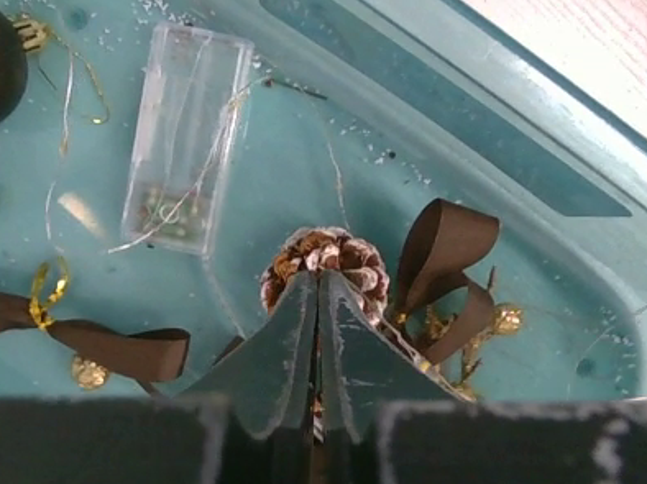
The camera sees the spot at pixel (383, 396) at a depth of 8.0 cm.
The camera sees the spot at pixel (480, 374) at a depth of 25.6 cm.
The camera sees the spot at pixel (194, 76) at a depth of 22.8 cm.
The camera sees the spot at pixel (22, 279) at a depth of 24.3 cm.
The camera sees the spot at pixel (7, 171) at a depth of 23.5 cm.
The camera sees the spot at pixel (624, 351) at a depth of 25.6 cm.
